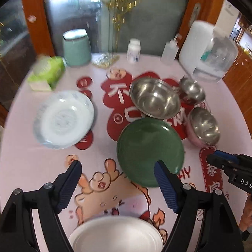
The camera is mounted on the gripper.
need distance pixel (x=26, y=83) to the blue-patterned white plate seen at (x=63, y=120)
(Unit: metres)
0.310
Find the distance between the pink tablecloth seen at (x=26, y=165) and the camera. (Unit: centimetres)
22.4
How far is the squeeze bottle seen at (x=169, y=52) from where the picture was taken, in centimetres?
43.3
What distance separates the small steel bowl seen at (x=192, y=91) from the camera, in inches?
14.9
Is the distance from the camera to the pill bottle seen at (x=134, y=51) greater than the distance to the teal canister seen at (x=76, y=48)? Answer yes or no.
yes
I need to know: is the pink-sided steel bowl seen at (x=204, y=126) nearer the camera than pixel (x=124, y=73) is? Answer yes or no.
yes
